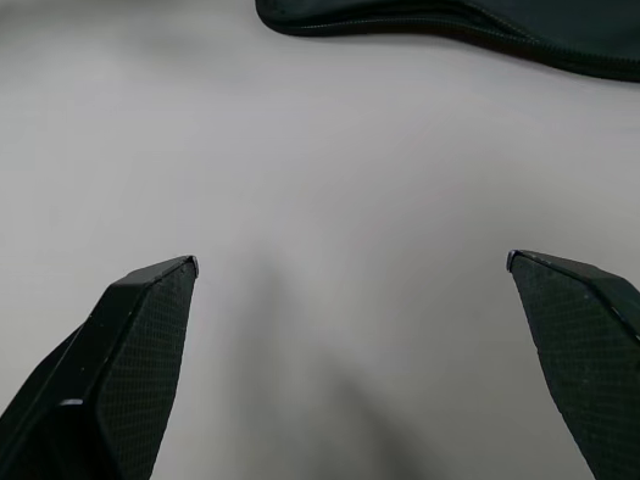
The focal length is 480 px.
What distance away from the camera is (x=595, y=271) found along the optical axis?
0.272 feet

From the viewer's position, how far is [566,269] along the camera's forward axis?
8.4 centimetres

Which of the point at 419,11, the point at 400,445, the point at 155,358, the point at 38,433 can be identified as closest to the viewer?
the point at 38,433

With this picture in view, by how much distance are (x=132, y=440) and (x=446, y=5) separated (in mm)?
201

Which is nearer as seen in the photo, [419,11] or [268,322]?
[268,322]

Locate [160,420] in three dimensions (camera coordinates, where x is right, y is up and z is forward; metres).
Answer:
(-0.026, -0.030, 0.079)

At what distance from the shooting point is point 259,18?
0.233 metres

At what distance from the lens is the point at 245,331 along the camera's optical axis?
0.135 metres

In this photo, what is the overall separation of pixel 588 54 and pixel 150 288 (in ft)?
0.594

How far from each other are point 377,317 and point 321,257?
2.6 centimetres

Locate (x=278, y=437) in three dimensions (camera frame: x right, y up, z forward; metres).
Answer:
(-0.010, -0.049, 0.120)

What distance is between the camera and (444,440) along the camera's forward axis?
0.376ft

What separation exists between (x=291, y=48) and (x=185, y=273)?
154mm

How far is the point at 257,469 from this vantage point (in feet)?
0.376

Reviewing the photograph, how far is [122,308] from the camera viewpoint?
2.79 inches

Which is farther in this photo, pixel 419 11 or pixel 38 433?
pixel 419 11

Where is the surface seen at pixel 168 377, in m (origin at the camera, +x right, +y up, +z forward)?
(-0.026, -0.024, 0.084)

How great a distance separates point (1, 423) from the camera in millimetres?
56

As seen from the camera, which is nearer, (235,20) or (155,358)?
(155,358)

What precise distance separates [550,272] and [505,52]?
0.449 ft

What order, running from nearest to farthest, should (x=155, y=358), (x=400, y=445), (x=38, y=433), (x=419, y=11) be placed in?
(x=38, y=433) < (x=155, y=358) < (x=400, y=445) < (x=419, y=11)

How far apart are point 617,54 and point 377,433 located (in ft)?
0.529

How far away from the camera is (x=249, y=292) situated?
0.143 m
